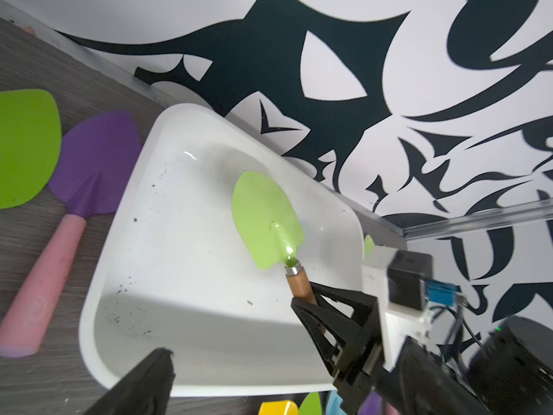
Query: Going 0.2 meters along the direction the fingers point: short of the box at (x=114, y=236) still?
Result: No.
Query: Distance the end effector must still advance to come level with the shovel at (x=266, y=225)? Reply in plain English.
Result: Looks like 0.156 meters.
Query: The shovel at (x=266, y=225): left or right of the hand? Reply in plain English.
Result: Going by the photo, left.
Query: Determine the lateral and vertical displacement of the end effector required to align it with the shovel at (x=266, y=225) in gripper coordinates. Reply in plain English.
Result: It's 0.014 meters to the left and 0.028 meters down.
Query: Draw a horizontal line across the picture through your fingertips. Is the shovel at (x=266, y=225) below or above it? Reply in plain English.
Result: The shovel at (x=266, y=225) appears above the fingertips in the picture.
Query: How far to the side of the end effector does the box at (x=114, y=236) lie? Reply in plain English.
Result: Probably 0.125 meters to the left.
